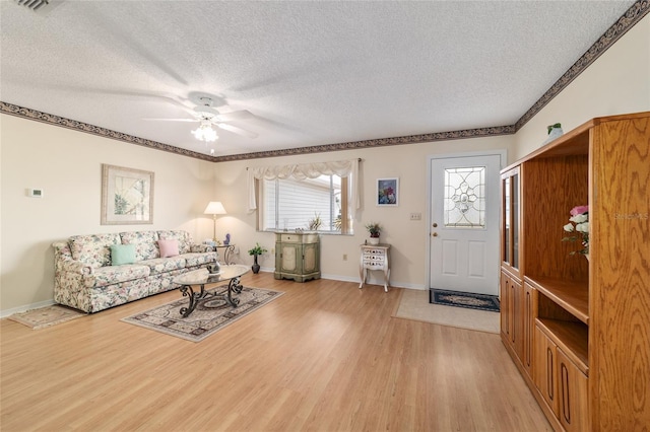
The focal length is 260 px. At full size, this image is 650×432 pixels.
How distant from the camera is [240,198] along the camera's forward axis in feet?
18.8

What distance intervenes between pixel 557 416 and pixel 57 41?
4093mm

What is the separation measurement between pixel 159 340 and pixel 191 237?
3169 millimetres

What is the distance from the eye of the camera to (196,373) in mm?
2008

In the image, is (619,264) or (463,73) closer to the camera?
(619,264)

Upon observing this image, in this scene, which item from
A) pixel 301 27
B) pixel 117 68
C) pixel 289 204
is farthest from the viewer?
pixel 289 204

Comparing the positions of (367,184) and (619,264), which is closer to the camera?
(619,264)

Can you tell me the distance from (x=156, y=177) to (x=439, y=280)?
17.2ft

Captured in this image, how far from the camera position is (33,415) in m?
1.59

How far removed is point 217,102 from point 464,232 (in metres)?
3.86

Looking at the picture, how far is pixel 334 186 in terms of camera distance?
501 cm

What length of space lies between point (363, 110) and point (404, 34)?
136 cm

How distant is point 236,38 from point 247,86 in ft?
2.36

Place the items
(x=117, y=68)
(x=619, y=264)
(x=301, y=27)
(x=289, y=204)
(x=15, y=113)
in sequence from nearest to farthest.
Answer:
1. (x=619, y=264)
2. (x=301, y=27)
3. (x=117, y=68)
4. (x=15, y=113)
5. (x=289, y=204)

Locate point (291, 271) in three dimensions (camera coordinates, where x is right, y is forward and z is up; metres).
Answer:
(-0.60, 4.73, -1.01)

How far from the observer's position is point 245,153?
555 centimetres

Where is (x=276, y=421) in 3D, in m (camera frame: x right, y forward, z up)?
(-0.29, 1.55, -1.23)

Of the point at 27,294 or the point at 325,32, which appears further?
the point at 27,294

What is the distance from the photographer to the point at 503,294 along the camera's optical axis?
8.05 feet

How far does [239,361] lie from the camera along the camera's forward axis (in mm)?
2174

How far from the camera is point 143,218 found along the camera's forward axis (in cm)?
458

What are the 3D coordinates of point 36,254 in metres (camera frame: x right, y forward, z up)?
(-3.74, 3.36, -0.49)

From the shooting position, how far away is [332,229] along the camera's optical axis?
16.5ft
